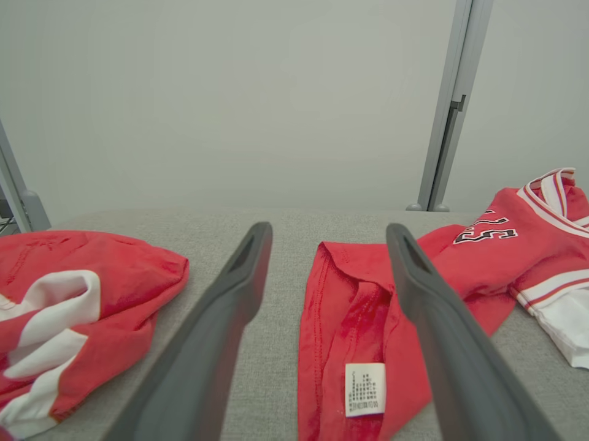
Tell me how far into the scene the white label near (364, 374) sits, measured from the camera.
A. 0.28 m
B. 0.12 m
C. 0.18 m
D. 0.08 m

C

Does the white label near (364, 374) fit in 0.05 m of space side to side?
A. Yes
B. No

A

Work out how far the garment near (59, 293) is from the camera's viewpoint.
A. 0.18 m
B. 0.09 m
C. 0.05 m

A

